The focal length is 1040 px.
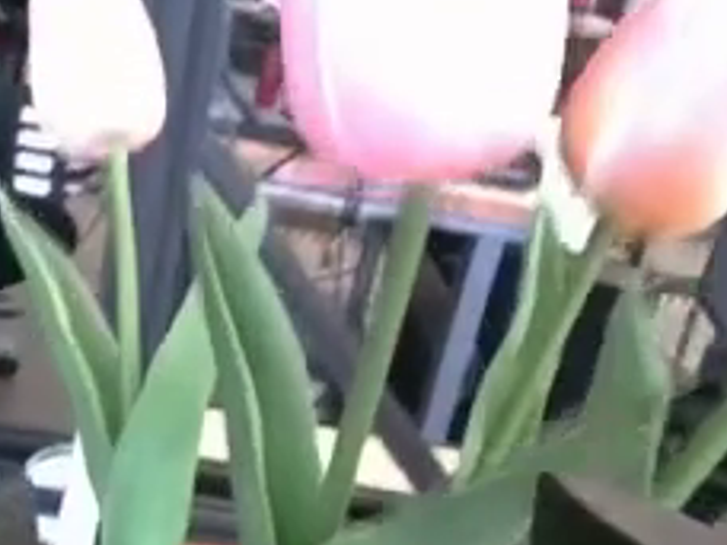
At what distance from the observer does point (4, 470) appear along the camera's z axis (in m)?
0.597

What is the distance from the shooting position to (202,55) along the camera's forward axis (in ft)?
1.732

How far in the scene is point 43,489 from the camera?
52.4 cm

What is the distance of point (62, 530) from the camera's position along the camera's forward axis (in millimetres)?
514
